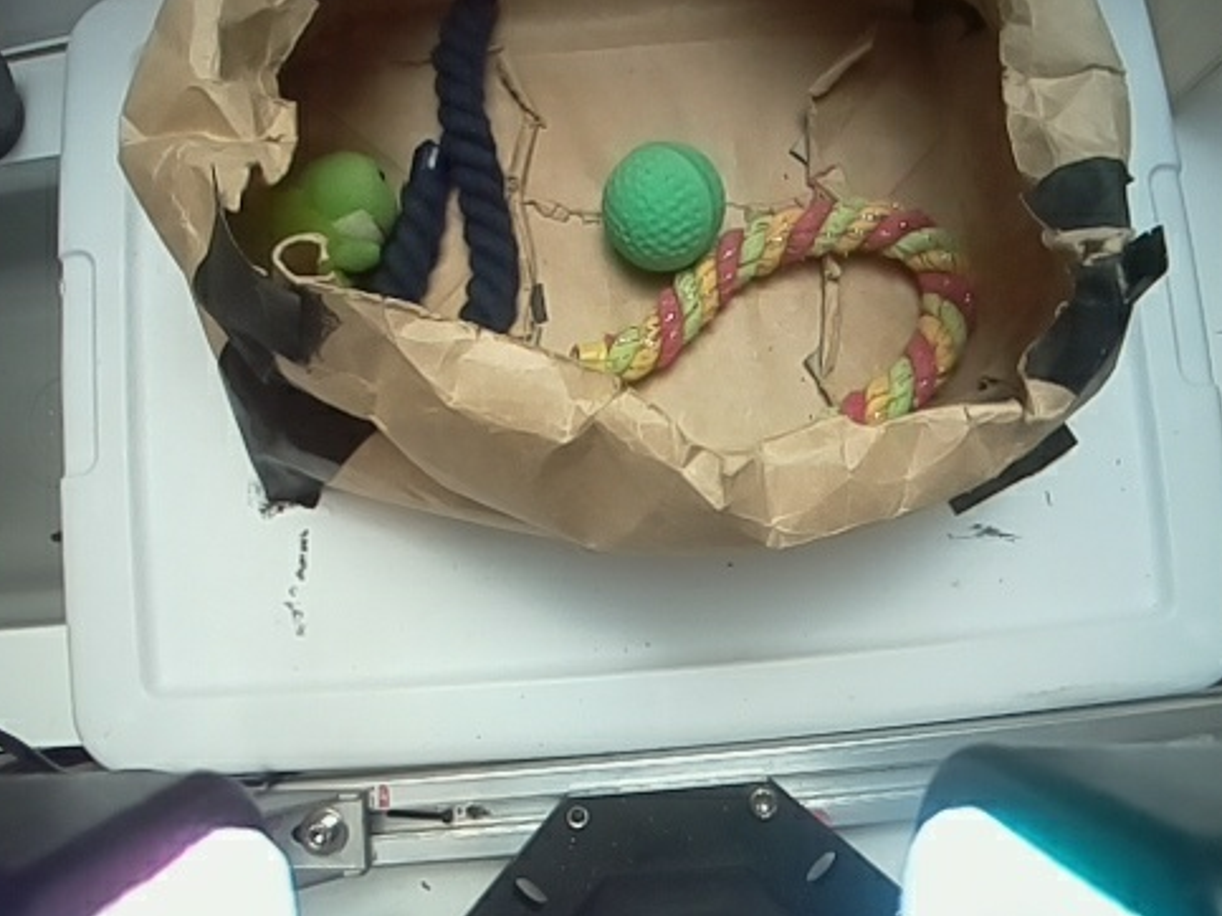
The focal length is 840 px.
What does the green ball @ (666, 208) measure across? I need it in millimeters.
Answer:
I'd put it at 42 millimeters.
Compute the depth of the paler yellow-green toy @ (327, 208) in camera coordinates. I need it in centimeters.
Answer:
The depth is 26.5 centimeters.
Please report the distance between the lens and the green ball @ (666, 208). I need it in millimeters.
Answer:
274 millimeters or so.
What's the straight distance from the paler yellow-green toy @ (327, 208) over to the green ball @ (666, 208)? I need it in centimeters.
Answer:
About 11.0 centimeters apart.
